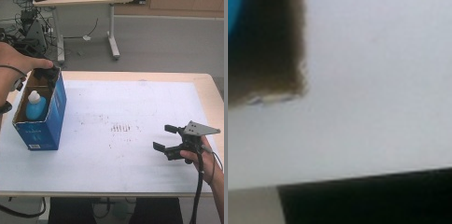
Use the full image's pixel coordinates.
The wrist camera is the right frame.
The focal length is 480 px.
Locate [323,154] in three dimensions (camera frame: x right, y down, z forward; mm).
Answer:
(-15, 35, 412)

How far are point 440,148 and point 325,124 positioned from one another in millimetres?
100

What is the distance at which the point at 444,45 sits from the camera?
15.26 inches

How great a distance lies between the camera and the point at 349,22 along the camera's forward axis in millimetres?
367

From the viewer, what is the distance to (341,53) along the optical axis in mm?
375

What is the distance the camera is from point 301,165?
1.356 ft

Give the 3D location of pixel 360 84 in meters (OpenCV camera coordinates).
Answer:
(0.015, -0.022, 0.390)

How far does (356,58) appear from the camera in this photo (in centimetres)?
37.9

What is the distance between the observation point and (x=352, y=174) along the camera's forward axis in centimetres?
42.4

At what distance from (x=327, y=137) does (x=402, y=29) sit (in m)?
0.11

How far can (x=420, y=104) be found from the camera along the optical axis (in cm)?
40.6

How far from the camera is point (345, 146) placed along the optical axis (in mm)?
411

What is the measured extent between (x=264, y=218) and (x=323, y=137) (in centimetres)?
86.1

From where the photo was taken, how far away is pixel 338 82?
386 millimetres

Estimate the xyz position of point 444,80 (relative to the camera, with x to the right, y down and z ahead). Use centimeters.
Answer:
(8.1, -2.6, 40.0)
